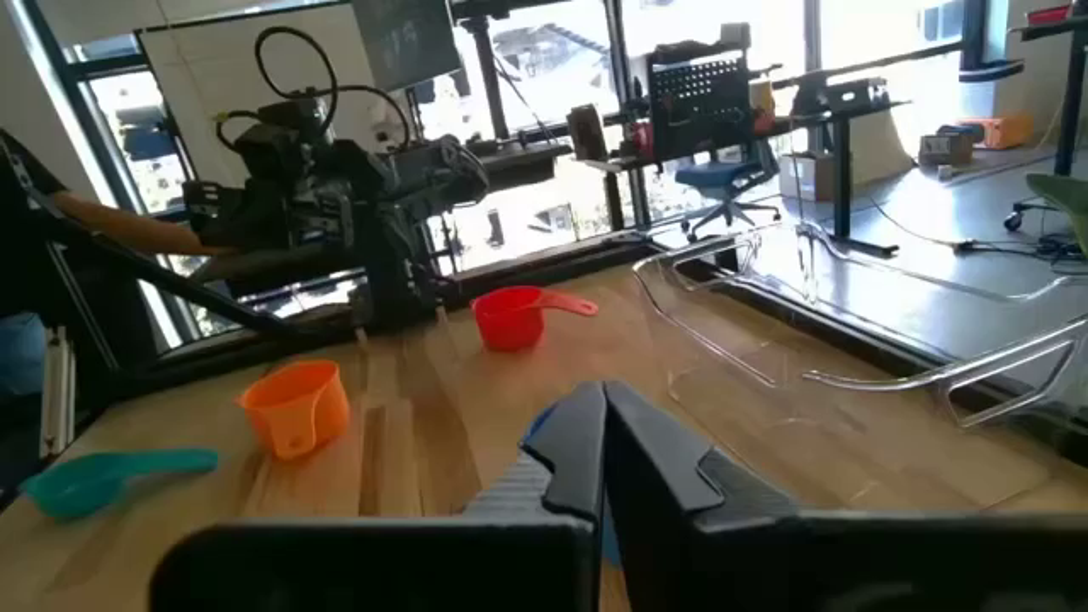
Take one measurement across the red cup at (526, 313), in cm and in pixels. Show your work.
True span ≈ 11.2 cm
Edges: (479, 330), (576, 297)
Span in the image = √((576 − 479)² + (330 − 297)²) = 102 px
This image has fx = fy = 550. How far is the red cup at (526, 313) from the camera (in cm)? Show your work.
Distance = focal length × true span ÷ span in the image = 550 × 11.2 ÷ 102 = 60.4 cm
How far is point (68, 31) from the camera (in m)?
2.738
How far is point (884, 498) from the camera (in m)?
0.313
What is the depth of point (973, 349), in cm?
200.7
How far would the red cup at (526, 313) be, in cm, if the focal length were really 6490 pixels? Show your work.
Distance = focal length × true span ÷ span in the image = 6490 × 11.2 ÷ 102 = 712.6 cm
